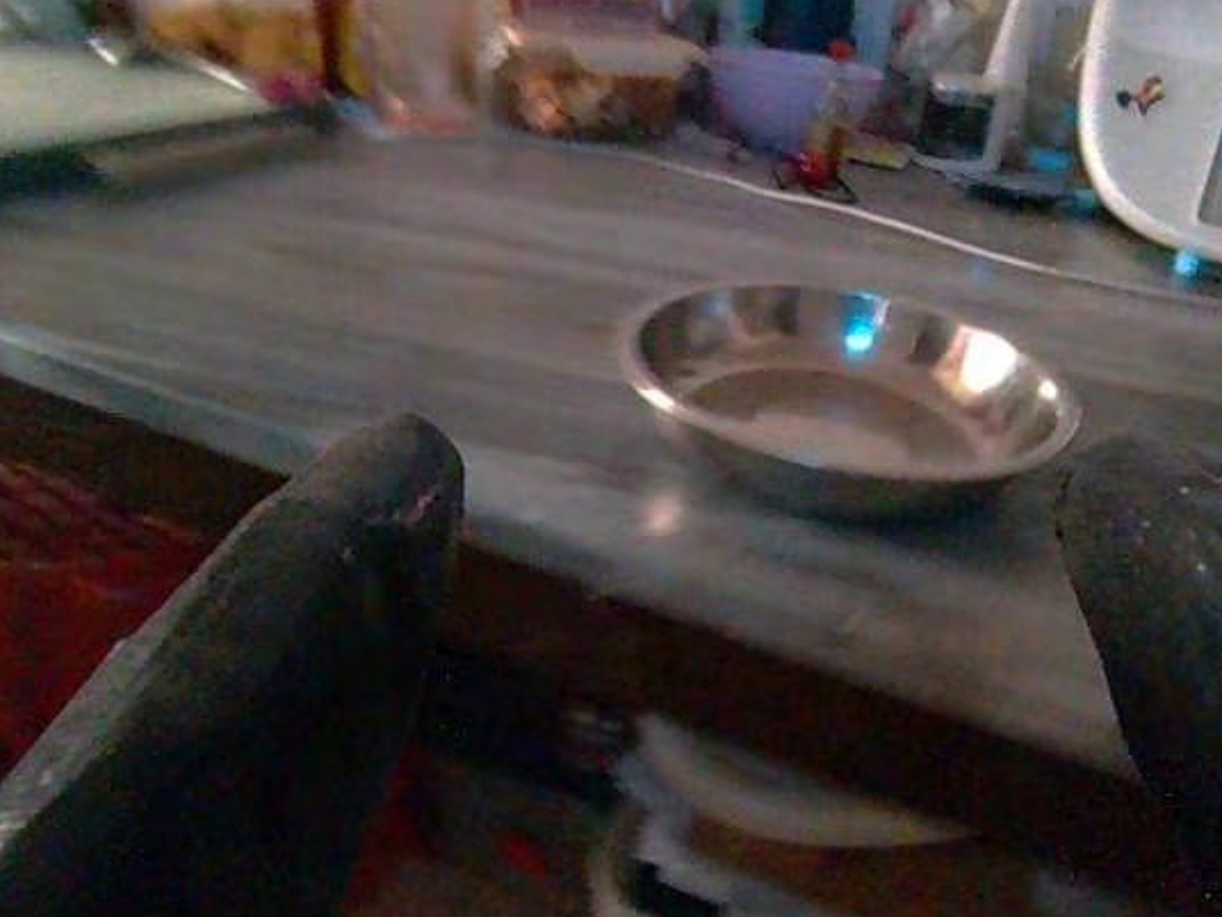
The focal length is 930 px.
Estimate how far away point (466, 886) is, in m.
0.882
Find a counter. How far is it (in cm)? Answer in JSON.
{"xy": [418, 268], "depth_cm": 38.5}
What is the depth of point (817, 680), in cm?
19.3
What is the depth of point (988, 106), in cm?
67.9
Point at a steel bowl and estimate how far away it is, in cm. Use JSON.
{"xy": [846, 388], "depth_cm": 29.7}
